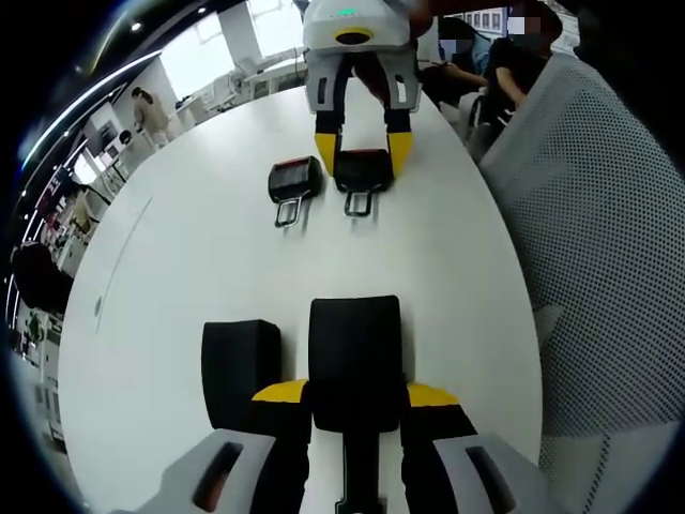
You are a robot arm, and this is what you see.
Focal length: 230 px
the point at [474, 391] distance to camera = 12 cm
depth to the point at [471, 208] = 19 cm
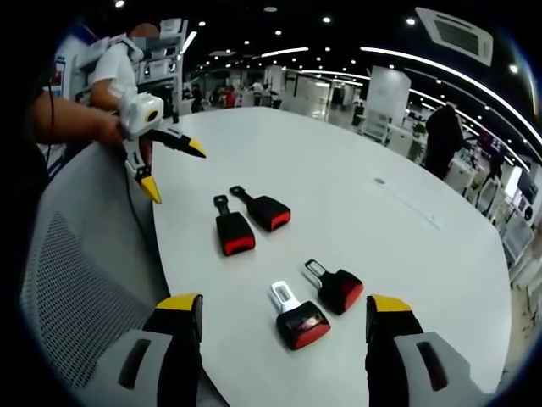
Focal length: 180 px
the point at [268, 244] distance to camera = 30 cm
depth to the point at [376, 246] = 31 cm
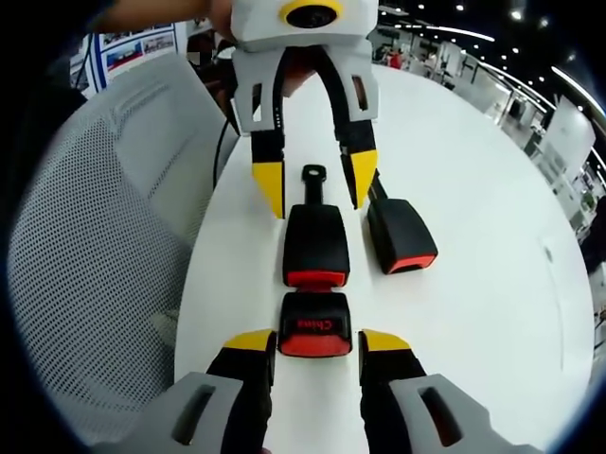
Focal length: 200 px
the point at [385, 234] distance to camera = 17 cm
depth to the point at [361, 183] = 15 cm
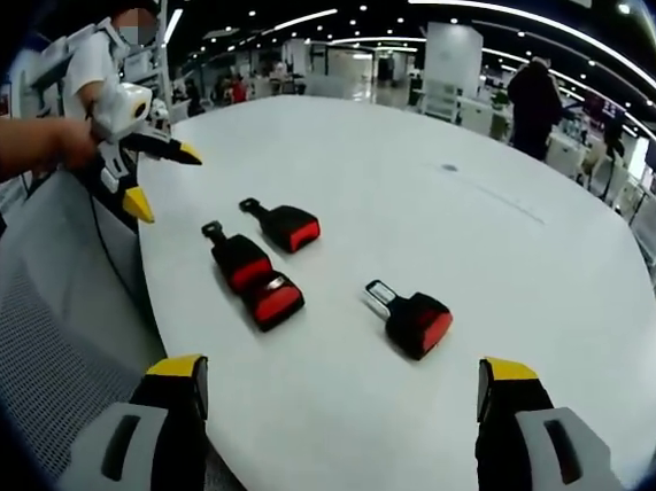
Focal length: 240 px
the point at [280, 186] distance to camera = 44 cm
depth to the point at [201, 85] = 439 cm
